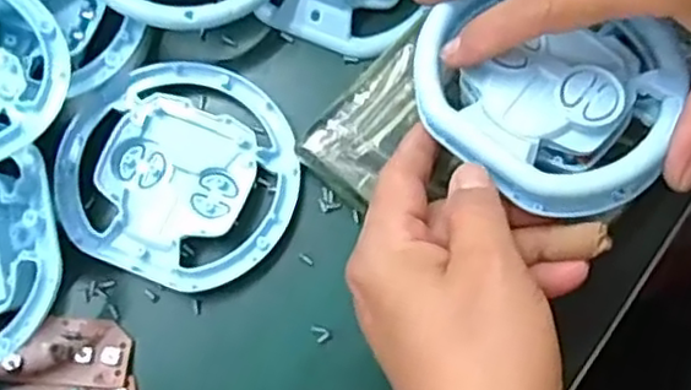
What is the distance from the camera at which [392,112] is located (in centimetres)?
33.7

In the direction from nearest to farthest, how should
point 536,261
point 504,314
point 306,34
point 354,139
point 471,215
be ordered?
point 504,314 → point 471,215 → point 536,261 → point 354,139 → point 306,34

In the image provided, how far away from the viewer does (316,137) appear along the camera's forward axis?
335 mm

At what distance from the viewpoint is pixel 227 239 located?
348mm

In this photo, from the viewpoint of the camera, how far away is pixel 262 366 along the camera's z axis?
33.7 centimetres

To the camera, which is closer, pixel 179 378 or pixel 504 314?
pixel 504 314

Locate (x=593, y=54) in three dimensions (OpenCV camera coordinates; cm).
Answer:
(9.9, -5.6, 31.4)

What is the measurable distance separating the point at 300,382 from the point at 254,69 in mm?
147

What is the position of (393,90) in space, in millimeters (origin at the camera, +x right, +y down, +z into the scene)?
(21, -45, 340)

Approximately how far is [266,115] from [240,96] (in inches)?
0.61

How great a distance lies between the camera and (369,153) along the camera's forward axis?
0.334 metres

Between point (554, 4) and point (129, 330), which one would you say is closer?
point (554, 4)

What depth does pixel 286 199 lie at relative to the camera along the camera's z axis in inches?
13.84

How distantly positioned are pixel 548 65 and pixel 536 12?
3.4 centimetres

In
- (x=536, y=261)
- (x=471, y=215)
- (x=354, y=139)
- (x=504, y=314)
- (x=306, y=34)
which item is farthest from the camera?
(x=306, y=34)

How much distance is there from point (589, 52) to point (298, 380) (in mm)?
182

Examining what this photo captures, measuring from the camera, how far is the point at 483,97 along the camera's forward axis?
0.305 metres

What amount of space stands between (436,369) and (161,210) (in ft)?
0.531

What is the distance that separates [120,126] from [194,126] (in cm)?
3.3

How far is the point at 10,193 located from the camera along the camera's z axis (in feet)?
1.078

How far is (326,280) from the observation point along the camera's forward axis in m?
0.344

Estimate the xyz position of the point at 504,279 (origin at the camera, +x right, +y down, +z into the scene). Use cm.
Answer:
(5.0, 2.7, 24.6)

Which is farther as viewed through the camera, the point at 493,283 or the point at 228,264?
the point at 228,264
